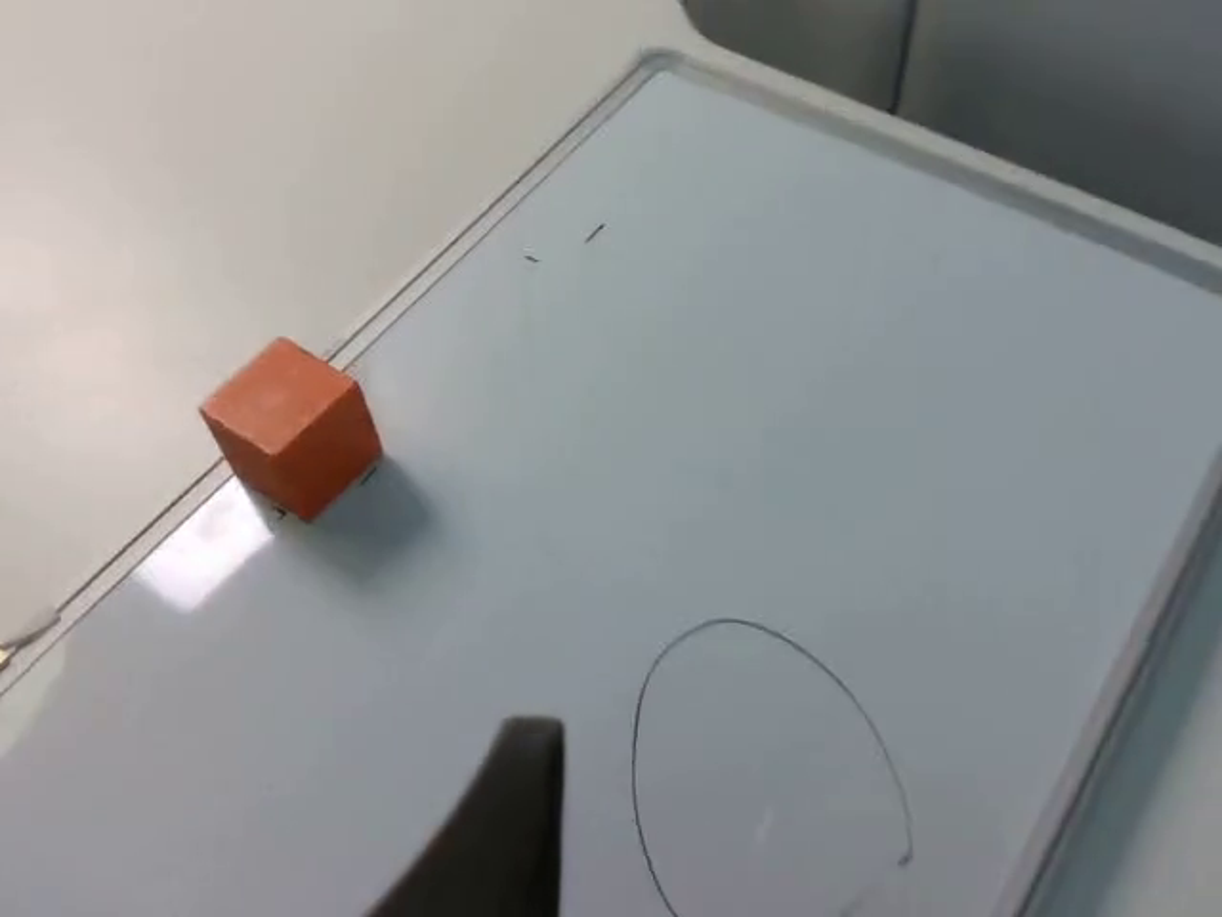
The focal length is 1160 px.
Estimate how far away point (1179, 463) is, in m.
0.53
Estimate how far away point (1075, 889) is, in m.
0.43
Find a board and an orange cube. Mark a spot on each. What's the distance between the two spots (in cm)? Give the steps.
Board: pixel (795, 476), depth ≈ 52.9 cm
Orange cube: pixel (291, 421), depth ≈ 48.6 cm
Difference across the image ≈ 21.8 cm
Depth difference = 52.9 − 48.6 = 4.3 cm
Total distance = √(difference across the image² + depth difference²) = √(21.8² + 4.3²) = 22.2 cm
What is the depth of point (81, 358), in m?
0.59
